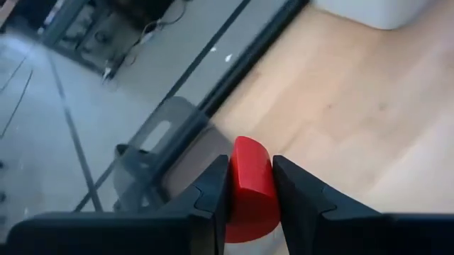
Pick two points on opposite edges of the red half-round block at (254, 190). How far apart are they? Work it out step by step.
True span: about 1.7 cm
Endpoints: (231, 189), (276, 192)
Apparent span = sqrt((276 - 231)^2 + (192 - 189)^2) = 45 px
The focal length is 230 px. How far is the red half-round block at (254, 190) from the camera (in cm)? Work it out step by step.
Distance = focal length * true span / apparent span = 230 * 1.7 / 45 = 8.7 cm
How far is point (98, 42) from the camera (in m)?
2.549
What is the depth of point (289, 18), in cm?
32.0
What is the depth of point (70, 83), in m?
2.624
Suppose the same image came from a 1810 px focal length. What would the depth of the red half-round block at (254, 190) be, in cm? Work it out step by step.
Distance = focal length * true span / apparent span = 1810 * 1.7 / 45 = 68.4 cm
